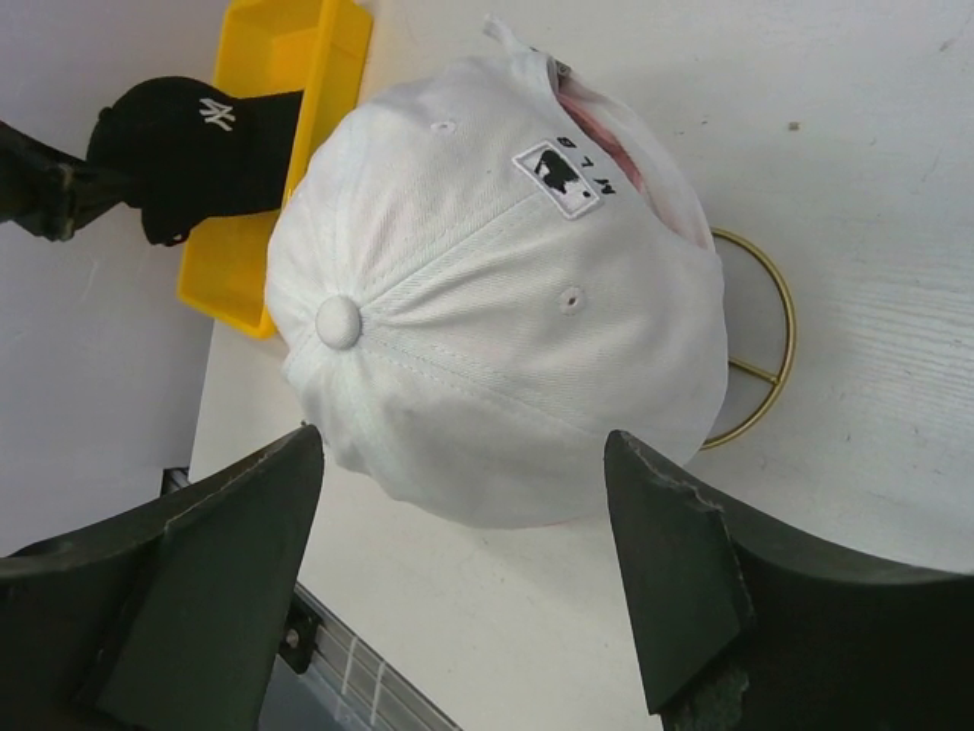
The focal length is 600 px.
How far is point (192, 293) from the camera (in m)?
0.768
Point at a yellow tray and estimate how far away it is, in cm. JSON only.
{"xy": [279, 44], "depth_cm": 75.6}
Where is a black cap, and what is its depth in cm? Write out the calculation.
Pixel: (204, 151)
Opposite edges: (180, 241), (199, 82)
Size in pixels = √((199 - 180)² + (241 - 82)²) = 160 px
Real size ≈ 16.3 cm
Depth = focal length × real size / size in pixels = 600 × 16.3 / 160 = 61.1 cm
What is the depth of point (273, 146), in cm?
64.3
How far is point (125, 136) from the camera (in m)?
0.567
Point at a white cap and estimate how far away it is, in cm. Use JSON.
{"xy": [484, 303], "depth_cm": 18.3}
